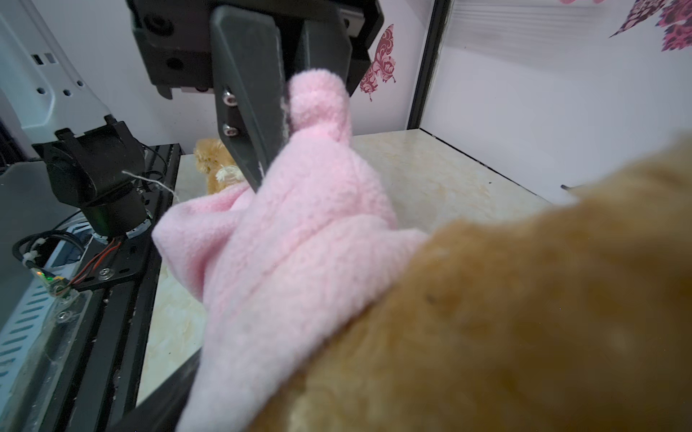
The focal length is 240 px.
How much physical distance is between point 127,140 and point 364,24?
13.00 inches

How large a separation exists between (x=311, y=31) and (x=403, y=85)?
0.787m

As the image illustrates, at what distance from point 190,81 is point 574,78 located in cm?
67.5

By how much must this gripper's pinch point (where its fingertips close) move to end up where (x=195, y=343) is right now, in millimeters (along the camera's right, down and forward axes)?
(-145, 86, 159)

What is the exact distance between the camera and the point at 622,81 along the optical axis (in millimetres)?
422

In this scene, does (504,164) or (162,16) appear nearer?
(162,16)

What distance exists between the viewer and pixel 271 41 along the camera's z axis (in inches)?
3.32

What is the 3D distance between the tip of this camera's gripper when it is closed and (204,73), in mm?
121

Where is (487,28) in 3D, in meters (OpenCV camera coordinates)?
(0.382, -0.414, 0.608)

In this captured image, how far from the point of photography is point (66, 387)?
21.6cm

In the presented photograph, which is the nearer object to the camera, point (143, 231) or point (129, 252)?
point (129, 252)

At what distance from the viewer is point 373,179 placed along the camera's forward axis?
2.64 inches

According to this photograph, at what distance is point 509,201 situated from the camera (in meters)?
0.502

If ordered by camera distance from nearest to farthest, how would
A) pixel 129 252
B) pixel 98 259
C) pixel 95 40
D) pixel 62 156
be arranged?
pixel 62 156 < pixel 98 259 < pixel 129 252 < pixel 95 40

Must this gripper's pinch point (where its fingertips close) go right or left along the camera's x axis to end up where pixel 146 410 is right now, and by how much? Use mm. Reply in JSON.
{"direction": "left", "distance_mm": 46}

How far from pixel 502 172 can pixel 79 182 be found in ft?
2.610

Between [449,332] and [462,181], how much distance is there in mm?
582

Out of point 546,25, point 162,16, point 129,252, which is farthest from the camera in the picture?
point 546,25

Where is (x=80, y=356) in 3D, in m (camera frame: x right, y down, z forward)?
(-0.247, 0.139, 0.235)

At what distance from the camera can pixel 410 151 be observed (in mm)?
665

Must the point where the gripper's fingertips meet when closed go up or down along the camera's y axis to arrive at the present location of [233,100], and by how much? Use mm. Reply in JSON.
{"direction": "up", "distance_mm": 90}

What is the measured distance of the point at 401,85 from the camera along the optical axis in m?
0.781

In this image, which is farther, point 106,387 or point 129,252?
point 129,252

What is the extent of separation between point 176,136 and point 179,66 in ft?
2.016

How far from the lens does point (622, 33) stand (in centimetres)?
41.4

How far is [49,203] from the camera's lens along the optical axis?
39.7 cm

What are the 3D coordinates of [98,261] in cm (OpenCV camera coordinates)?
(-29.1, 6.6, 29.8)
